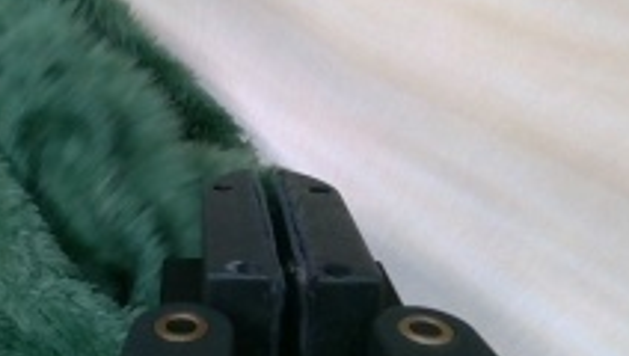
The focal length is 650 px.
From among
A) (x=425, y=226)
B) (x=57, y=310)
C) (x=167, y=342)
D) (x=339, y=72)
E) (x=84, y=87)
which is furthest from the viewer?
(x=339, y=72)

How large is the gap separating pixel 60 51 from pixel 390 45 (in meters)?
0.092

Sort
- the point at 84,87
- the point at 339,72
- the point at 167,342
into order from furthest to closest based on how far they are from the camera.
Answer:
the point at 339,72, the point at 84,87, the point at 167,342

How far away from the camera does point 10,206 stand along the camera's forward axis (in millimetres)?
120

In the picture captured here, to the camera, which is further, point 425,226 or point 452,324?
point 425,226

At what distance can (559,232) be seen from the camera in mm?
165

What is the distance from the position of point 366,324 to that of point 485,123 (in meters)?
0.111

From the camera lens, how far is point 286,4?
0.195 m

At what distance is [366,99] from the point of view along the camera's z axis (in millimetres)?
180

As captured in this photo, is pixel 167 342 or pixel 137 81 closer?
pixel 167 342

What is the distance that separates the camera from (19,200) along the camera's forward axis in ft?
0.398

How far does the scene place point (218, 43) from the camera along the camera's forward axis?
7.41 inches

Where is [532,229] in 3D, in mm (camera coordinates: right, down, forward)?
(51, 12, 165)

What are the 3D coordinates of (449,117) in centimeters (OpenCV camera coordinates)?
(3.4, -1.6, 17.8)

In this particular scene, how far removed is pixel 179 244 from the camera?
132 millimetres

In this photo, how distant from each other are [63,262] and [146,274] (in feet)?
0.068

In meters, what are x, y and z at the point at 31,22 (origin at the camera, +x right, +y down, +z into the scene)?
(-0.068, -0.038, 0.146)

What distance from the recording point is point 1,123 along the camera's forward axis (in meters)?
0.139

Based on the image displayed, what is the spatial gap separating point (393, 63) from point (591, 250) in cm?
6.8

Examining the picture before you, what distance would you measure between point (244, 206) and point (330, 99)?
0.090 m

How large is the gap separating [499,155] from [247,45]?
7.5 cm

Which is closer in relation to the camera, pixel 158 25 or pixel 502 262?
pixel 502 262

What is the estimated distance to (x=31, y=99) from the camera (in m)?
0.141
